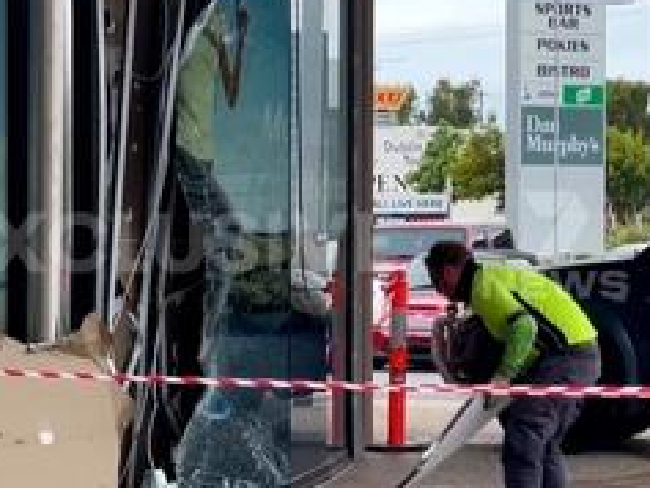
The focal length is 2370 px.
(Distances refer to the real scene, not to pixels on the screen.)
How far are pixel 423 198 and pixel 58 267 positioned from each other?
37.0 metres

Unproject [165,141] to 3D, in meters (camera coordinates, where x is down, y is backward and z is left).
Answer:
(-0.52, -11.99, 0.80)

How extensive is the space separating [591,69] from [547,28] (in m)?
0.71

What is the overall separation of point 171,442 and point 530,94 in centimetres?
1546

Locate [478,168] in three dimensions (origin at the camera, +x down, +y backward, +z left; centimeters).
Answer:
(-248, -7779, -505)

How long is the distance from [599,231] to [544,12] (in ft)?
9.94

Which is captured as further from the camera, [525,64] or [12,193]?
[525,64]

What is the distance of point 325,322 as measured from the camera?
14.2 metres

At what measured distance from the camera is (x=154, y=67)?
11975 millimetres

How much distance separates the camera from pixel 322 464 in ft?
46.0

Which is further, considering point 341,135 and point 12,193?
point 341,135

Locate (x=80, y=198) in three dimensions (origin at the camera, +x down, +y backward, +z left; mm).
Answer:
(-215, -11309, 1157)

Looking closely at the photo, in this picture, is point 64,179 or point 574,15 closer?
point 64,179

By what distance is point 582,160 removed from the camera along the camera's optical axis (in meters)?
27.3

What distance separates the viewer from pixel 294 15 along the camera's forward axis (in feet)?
44.4

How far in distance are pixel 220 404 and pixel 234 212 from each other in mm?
1046

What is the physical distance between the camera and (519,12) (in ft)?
87.5

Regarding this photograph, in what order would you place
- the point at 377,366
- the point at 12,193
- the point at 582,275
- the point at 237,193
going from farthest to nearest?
the point at 377,366 > the point at 582,275 > the point at 237,193 > the point at 12,193

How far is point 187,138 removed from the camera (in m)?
12.2

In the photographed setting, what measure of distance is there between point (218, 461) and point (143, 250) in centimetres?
125

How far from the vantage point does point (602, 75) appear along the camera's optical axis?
2702 cm

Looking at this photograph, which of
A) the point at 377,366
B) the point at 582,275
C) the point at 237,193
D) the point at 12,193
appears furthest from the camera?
the point at 377,366

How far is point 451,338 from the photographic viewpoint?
11.7 metres
